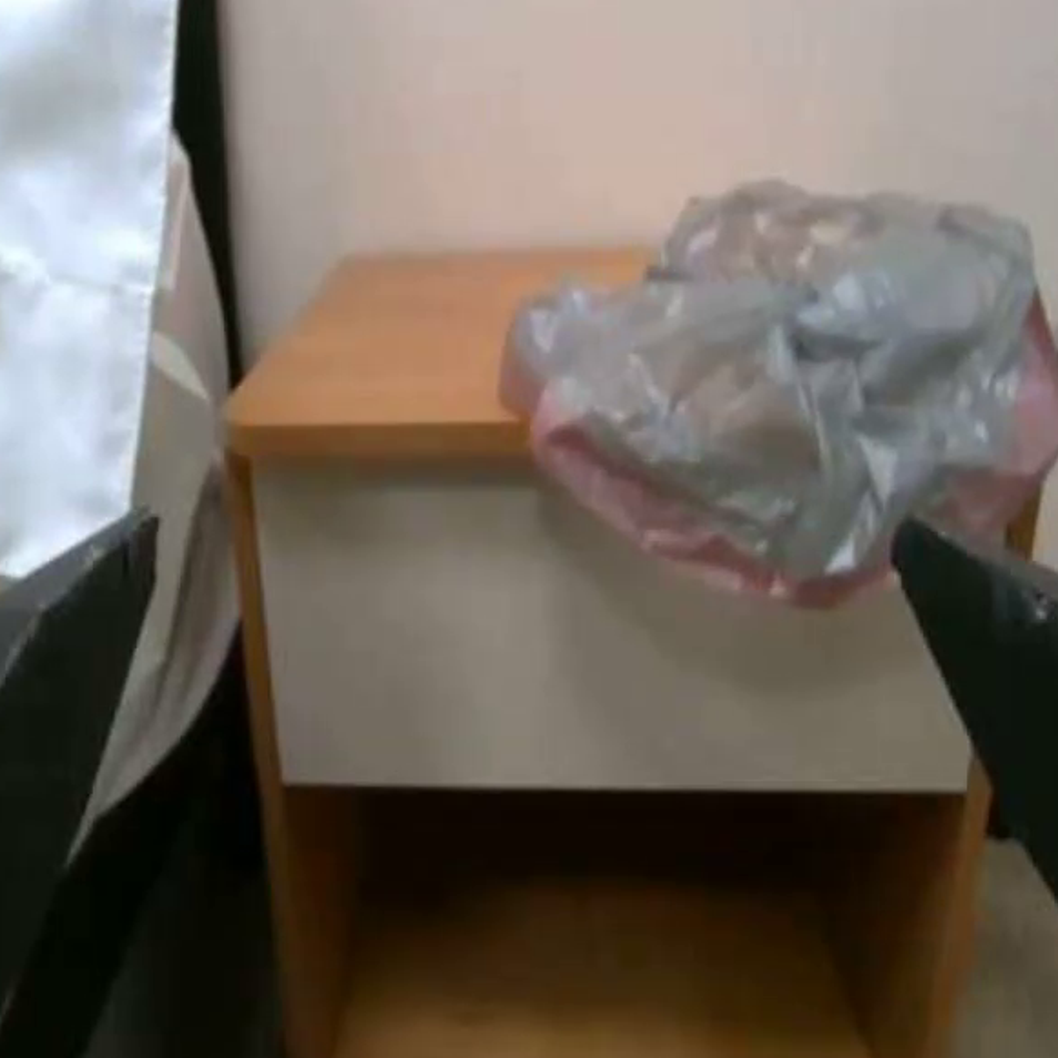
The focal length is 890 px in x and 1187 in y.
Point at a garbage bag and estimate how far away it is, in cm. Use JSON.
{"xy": [827, 368], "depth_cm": 37.5}
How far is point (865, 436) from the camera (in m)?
0.36
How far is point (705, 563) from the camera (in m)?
0.38
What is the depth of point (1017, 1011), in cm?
70.8
